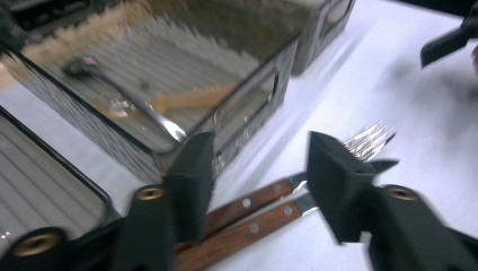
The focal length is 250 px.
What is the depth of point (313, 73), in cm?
28.4
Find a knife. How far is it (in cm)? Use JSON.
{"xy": [241, 235], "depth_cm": 16.3}
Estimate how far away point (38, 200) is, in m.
0.179
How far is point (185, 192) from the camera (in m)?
0.071
